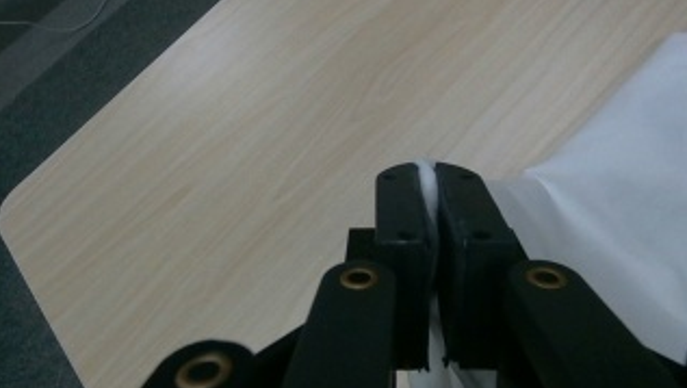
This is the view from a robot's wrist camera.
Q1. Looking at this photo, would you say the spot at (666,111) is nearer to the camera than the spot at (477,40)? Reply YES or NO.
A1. YES.

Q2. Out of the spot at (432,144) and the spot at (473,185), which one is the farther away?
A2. The spot at (432,144).

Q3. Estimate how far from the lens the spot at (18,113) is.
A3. Around 1399 millimeters.

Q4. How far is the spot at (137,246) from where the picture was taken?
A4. Around 333 millimeters.

